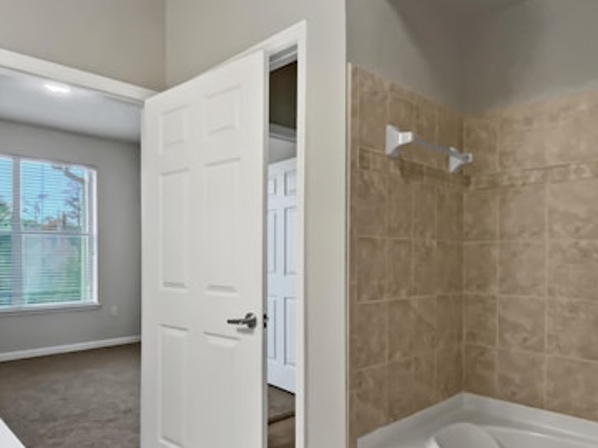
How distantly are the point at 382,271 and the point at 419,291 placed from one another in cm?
29

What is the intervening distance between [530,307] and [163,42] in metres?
2.24

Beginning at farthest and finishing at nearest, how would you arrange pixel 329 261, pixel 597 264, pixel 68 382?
pixel 68 382
pixel 597 264
pixel 329 261

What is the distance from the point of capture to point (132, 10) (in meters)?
2.41

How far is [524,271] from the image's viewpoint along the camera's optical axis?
2162 mm

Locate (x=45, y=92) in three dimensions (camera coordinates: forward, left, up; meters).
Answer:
(4.09, 2.28, 1.16)

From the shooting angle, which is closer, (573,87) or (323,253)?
(323,253)

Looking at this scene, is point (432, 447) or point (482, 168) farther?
point (482, 168)

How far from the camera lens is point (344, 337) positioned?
1614 mm

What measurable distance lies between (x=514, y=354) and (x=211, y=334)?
1.36 metres

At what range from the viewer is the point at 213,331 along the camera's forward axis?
6.41ft

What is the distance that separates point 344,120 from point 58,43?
139 cm

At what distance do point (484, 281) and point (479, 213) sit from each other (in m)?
0.32

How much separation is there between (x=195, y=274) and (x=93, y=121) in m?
3.70

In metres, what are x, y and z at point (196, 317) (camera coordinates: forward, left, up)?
(2.03, 0.47, -0.43)

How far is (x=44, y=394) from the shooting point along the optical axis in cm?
356

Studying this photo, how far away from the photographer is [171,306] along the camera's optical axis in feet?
7.04

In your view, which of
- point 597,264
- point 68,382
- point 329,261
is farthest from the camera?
point 68,382

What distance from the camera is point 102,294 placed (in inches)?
219

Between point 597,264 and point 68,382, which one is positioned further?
point 68,382

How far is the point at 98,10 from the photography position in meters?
2.27

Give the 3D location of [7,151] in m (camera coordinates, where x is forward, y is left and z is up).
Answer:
(4.88, 3.21, 0.77)

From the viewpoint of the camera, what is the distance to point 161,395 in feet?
7.12
